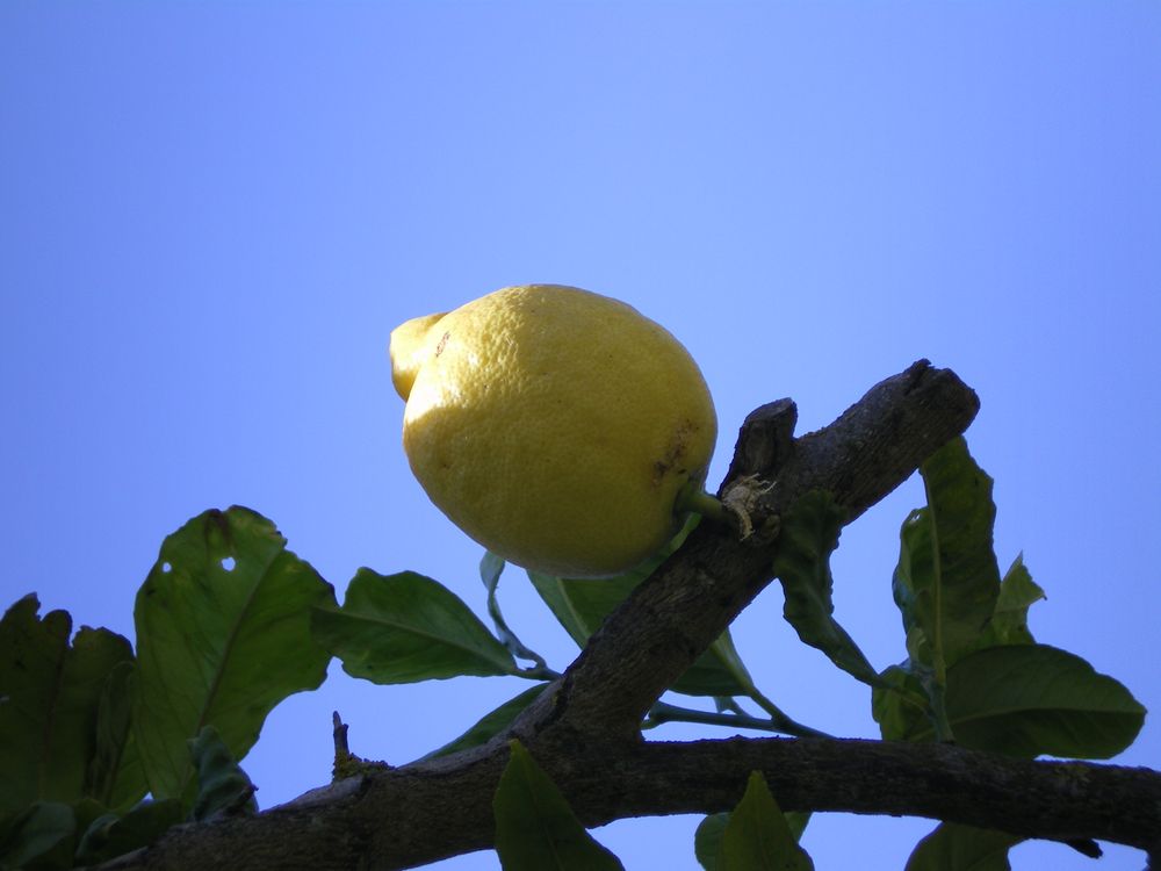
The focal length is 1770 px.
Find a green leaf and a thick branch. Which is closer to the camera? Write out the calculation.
Green leaf: at (220, 641), depth ≈ 51.6 cm
Thick branch: at (747, 566), depth ≈ 46.0 cm
Comparison: 46.0 < 51.6
Closer to the camera: thick branch
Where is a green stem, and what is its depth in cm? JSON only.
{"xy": [726, 720], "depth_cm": 52.5}
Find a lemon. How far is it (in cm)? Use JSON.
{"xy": [553, 426], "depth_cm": 45.0}
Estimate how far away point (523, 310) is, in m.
0.470
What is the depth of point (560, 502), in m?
0.452
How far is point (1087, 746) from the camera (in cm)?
50.3
